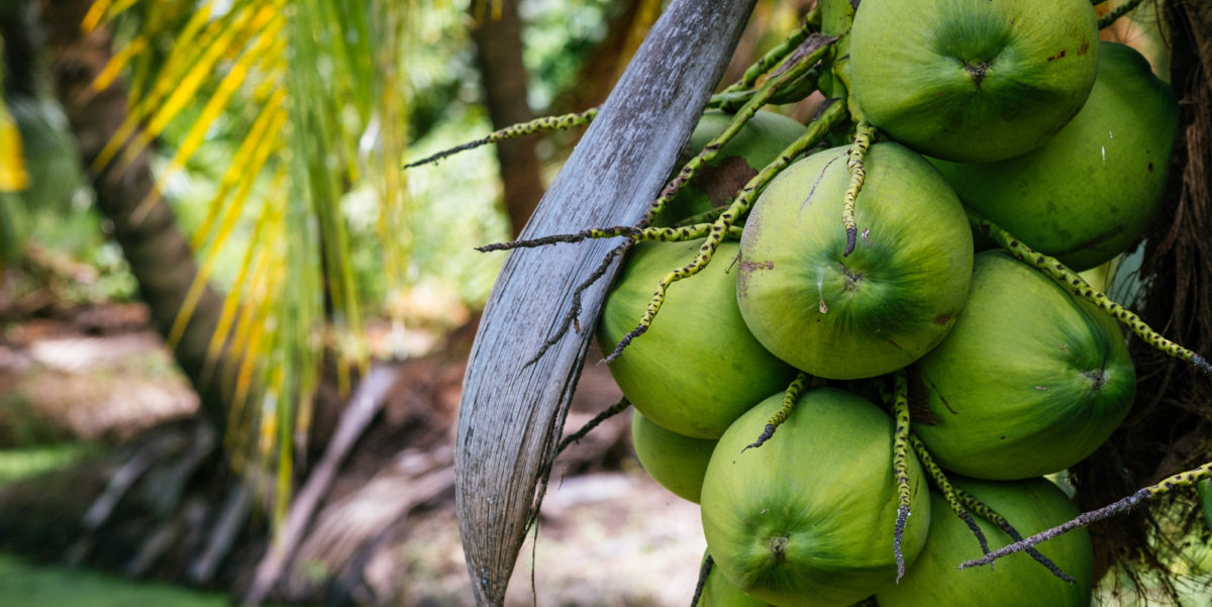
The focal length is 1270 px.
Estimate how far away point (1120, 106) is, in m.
0.988
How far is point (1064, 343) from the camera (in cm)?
94.3
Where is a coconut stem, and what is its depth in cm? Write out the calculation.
Location: (732, 216)
Edge pixels: (606, 359), (838, 102)
Span in pixels = √((838 − 606)² + (359 − 102)²) = 346 px
Real span ≈ 26.9 cm
Distance = focal length × real span ÷ span in pixels = 1270 × 26.9 ÷ 346 = 98.7 cm
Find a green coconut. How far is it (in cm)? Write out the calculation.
Location: (1086, 169)
Edge pixels: (1013, 234), (1174, 93)
Span in pixels = √((1174 − 1013)² + (234 − 93)²) = 214 px
Real span ≈ 16.6 cm
Distance = focal length × real span ÷ span in pixels = 1270 × 16.6 ÷ 214 = 98.5 cm
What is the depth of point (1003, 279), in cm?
95.7
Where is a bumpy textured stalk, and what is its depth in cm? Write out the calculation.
Location: (613, 232)
Edge pixels: (475, 247), (739, 228)
Span in pixels = √((739 − 475)² + (247 − 228)²) = 265 px
Real span ≈ 20.0 cm
Distance = focal length × real span ÷ span in pixels = 1270 × 20.0 ÷ 265 = 95.8 cm
